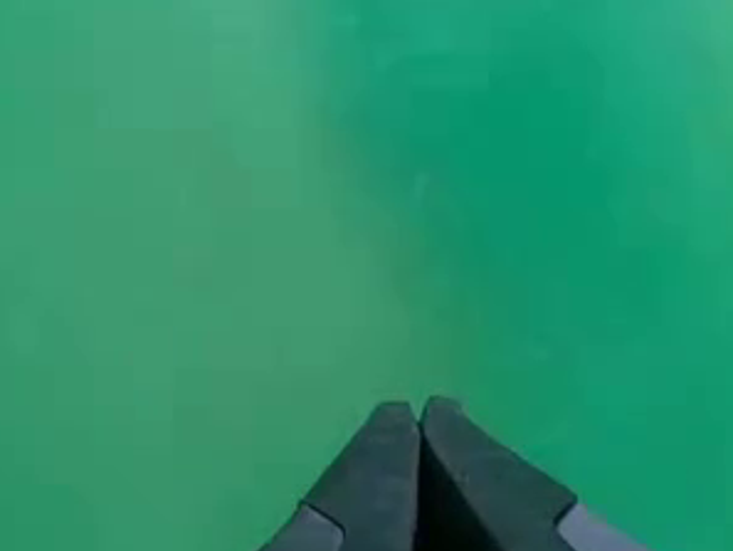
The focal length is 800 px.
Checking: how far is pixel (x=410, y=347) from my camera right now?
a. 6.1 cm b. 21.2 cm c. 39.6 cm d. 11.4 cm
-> b
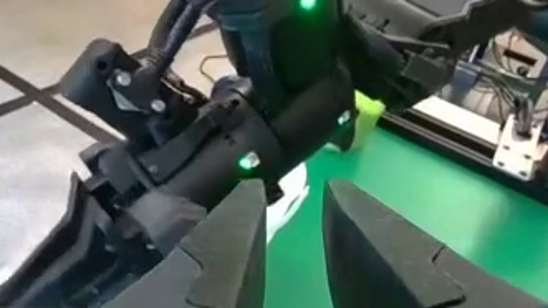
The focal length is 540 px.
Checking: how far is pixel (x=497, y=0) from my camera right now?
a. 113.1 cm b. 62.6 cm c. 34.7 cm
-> c
